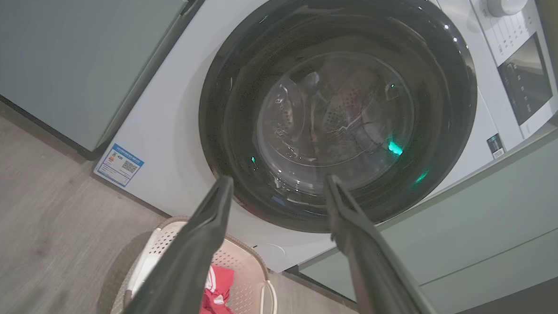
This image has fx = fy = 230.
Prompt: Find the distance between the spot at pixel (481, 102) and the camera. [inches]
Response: 15.9

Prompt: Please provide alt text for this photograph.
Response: A wrist-camera view shows two gripper fingers in front of a white front-loading laundry machine, with a basket on the floor below.

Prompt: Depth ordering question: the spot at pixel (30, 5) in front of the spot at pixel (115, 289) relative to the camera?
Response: yes

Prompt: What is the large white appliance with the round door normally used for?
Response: It is normally used for washing laundry.

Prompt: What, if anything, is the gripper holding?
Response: Nothing; the gripper is empty.

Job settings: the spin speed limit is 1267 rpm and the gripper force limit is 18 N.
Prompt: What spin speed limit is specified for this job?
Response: The specified spin speed limit is 1267 rpm.

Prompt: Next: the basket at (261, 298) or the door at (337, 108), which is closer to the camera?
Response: door

